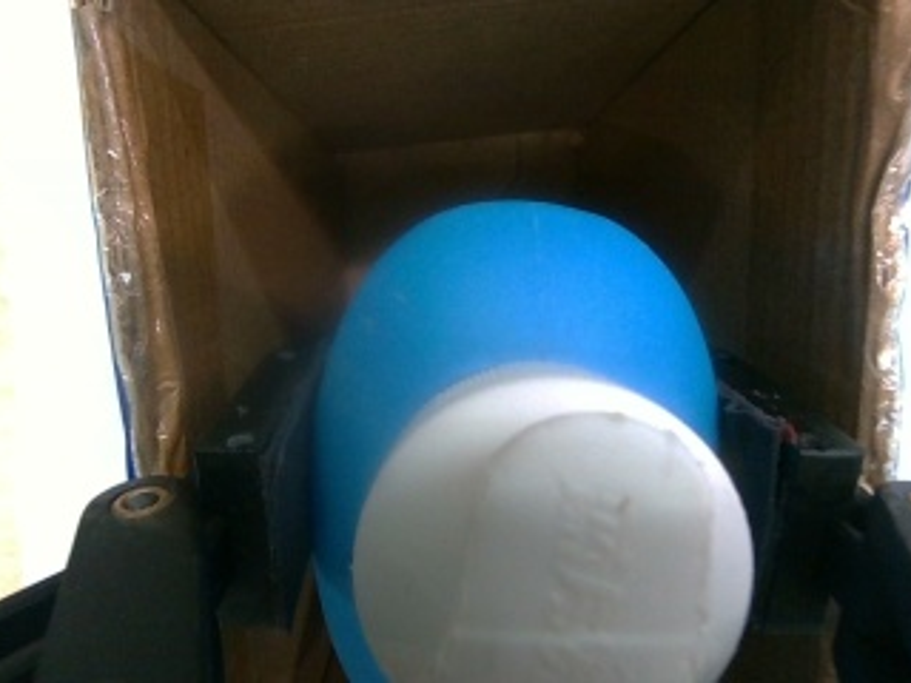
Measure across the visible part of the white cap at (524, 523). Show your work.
Real span ≈ 3.6 cm
Opposite edges: (360, 523), (744, 523)
Apparent span = 744 − 360 = 384 px
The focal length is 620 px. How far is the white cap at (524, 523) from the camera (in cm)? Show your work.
Distance = focal length × real span / apparent span = 620 × 3.6 / 384 = 5.8 cm
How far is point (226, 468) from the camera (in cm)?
6.7
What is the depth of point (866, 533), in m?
0.065
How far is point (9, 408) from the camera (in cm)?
26.4
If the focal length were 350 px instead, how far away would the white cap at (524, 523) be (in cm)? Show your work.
Distance = focal length × real span / apparent span = 350 × 3.6 / 384 = 3.3 cm
